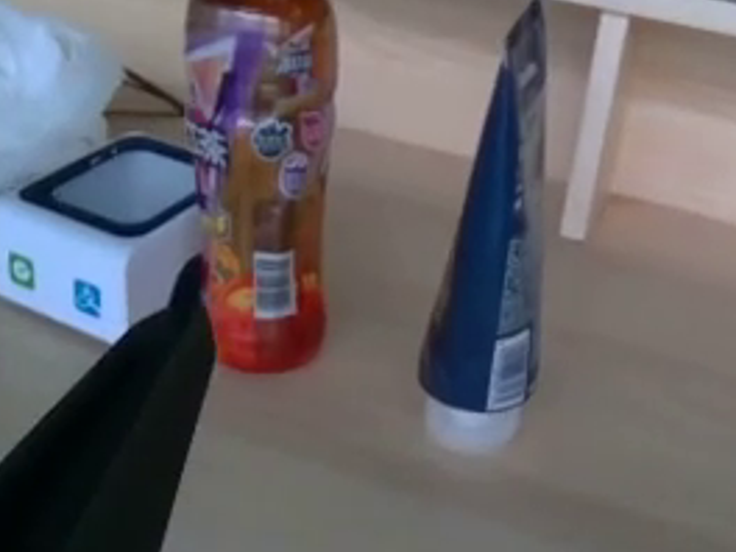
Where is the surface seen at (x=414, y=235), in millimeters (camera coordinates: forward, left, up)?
(629, -33, 26)

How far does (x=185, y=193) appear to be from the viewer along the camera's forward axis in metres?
0.519

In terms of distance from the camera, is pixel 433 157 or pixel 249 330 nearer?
pixel 249 330

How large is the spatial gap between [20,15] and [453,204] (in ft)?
1.127

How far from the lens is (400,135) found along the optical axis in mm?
781

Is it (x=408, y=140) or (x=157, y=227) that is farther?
(x=408, y=140)

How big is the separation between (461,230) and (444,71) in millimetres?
393

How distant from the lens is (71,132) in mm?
632

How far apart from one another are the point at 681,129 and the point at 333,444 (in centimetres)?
38.2

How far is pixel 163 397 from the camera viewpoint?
0.105 meters

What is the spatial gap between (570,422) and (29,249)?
290mm

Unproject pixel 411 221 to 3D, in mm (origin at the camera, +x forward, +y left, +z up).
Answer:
(645, -32, 37)

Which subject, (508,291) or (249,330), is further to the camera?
(249,330)

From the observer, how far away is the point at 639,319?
1.805 ft

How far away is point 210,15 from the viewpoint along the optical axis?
403 mm

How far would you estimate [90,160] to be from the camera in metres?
0.550

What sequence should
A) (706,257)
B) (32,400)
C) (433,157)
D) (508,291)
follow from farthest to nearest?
1. (433,157)
2. (706,257)
3. (32,400)
4. (508,291)

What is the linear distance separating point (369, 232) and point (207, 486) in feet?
0.863

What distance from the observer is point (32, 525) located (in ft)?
0.280

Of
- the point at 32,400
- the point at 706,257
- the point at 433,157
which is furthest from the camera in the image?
the point at 433,157

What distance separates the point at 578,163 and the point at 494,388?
26.7cm

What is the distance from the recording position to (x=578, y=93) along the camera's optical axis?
64.7cm

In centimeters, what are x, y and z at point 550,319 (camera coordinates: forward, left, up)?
(54.5, -11.0, -2.6)
